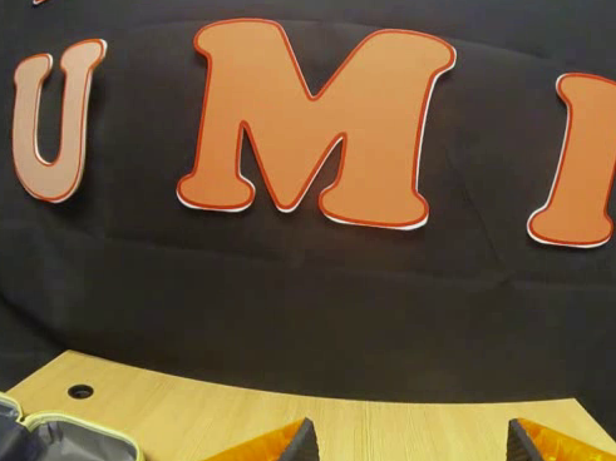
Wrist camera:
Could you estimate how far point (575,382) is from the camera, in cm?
about 61.8 cm

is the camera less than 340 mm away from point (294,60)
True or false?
false

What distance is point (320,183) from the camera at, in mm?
about 577 mm

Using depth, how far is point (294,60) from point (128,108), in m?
about 0.272 m

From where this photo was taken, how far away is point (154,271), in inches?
about 25.8 in

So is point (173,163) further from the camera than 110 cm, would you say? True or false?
false

